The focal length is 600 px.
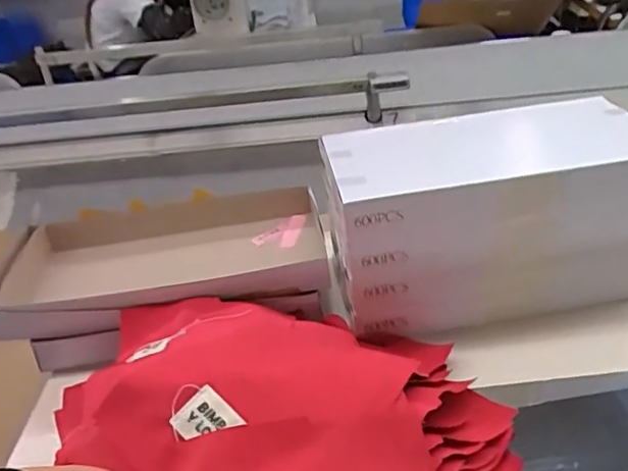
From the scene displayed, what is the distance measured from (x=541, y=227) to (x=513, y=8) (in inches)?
60.68

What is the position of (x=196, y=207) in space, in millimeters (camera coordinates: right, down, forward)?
(-141, -34, 732)

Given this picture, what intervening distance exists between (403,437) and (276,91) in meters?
0.788

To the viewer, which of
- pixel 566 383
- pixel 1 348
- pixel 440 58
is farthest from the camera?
pixel 440 58

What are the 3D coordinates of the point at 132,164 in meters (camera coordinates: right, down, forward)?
(-0.327, -0.128, 1.103)

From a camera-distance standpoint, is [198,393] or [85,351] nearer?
[198,393]

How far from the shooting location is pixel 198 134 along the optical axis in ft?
3.715

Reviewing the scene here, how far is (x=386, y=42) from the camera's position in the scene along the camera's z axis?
5.696 ft

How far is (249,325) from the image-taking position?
52.2cm

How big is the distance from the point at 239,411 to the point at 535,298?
1.053 feet

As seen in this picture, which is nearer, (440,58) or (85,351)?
(85,351)

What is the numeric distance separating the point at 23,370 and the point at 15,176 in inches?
13.39

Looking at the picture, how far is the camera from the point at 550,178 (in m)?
0.503

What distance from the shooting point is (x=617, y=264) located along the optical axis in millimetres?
566

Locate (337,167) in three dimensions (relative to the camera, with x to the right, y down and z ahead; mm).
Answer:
(22, -63, 559)

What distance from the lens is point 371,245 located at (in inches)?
20.47

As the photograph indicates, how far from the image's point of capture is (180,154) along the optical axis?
1.101 metres

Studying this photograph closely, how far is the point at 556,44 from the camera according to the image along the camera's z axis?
131.5 centimetres

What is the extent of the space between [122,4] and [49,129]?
52.40 inches

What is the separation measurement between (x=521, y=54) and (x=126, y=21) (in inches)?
49.41

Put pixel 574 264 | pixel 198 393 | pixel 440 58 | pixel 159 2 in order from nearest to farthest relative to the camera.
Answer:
pixel 198 393 < pixel 574 264 < pixel 440 58 < pixel 159 2

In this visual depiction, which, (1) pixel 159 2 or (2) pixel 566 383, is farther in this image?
(1) pixel 159 2

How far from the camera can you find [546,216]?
1.729ft
